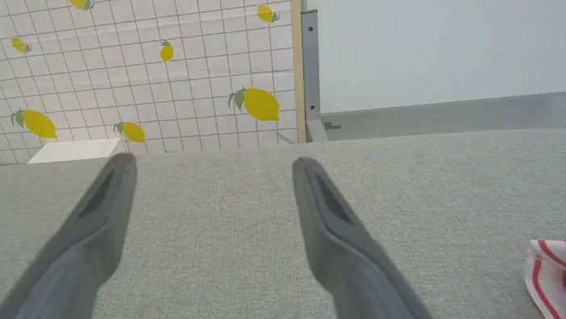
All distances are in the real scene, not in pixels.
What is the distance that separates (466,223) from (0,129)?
1081 millimetres

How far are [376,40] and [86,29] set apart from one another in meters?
0.72

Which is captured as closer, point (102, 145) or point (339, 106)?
point (102, 145)

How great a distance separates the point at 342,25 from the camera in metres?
1.04

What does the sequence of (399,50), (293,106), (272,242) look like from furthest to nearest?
(399,50) → (293,106) → (272,242)

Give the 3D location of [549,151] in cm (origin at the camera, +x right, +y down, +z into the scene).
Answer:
(24.5, -0.9, 42.2)

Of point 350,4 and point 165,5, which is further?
point 350,4

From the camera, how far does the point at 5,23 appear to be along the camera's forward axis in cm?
79.8

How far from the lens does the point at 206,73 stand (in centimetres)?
89.0

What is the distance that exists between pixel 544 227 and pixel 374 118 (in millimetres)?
880

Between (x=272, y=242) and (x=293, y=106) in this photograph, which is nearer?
(x=272, y=242)

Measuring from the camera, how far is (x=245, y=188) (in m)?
0.38

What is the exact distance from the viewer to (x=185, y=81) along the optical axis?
2.948ft

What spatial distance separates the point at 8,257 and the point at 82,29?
67.6 cm

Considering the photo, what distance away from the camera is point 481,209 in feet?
1.12

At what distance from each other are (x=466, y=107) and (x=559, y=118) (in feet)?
0.79

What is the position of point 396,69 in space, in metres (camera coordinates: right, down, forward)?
(0.294, -0.238, 1.109)

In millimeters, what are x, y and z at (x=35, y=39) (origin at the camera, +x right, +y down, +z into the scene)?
(-569, -280, 821)

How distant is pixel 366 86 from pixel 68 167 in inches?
34.03

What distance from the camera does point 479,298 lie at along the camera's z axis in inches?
10.69

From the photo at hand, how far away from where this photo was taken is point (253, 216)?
0.34 meters

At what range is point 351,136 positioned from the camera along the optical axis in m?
1.17

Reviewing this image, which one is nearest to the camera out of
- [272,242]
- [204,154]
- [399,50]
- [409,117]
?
[272,242]
